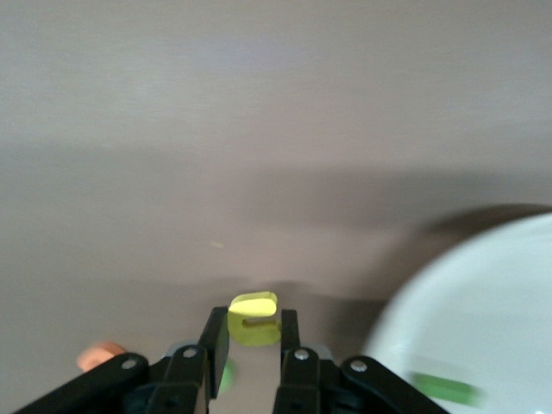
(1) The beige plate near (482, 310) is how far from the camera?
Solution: Roughly 175 mm.
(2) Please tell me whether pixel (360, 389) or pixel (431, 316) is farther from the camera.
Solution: Pixel (431, 316).
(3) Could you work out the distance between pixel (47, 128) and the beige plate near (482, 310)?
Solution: About 250 mm.
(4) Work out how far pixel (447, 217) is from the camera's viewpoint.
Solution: Estimated at 170 mm.
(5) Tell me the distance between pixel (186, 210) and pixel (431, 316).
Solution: Straight line: 143 mm.
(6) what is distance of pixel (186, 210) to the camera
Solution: It's 179 mm away.
